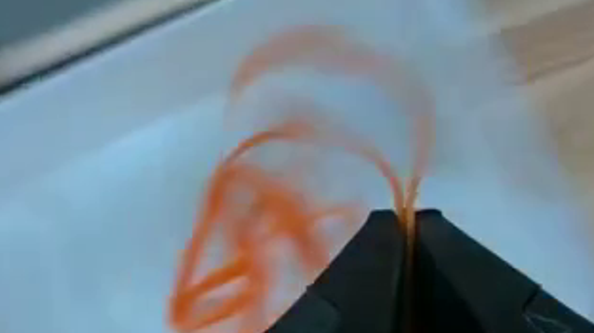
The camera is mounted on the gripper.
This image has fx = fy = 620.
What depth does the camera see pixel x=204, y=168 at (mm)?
234mm
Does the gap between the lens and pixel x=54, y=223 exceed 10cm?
Yes
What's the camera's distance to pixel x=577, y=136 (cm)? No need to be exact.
21cm
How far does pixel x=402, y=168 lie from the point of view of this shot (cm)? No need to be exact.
22cm
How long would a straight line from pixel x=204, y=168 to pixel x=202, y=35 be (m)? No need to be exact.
0.06m
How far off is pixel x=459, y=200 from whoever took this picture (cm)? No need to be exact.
22cm
